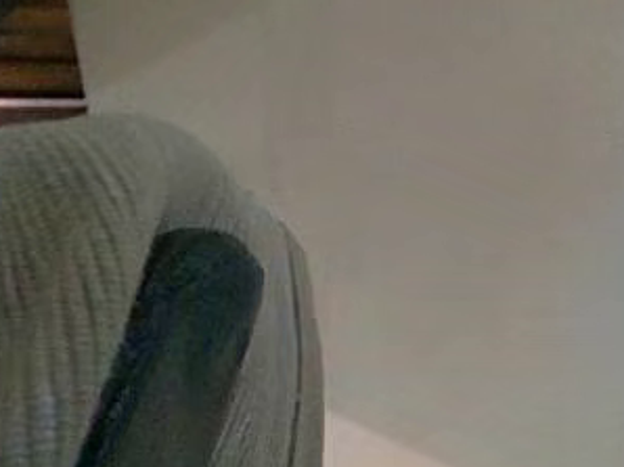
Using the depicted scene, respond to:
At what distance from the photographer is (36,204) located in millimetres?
85

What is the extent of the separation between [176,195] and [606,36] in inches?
8.50

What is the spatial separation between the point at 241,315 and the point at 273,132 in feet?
0.73

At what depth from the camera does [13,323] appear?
0.243ft

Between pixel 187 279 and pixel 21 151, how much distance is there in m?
0.02

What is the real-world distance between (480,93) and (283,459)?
19.0 cm

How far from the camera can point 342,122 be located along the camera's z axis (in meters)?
0.30

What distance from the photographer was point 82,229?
0.08m

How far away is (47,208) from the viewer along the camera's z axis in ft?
0.28

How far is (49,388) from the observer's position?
0.07 metres

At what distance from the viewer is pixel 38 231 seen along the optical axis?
0.08m

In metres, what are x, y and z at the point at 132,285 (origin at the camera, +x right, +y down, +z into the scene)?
(-0.016, 0.005, 0.078)

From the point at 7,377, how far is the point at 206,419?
0.067ft

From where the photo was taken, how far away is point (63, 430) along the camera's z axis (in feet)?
0.22

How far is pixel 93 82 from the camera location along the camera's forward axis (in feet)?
0.99

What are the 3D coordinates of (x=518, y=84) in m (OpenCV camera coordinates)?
(0.071, -0.051, 0.284)

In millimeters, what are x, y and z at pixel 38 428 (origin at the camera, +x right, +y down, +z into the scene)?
(-20, 14, 67)
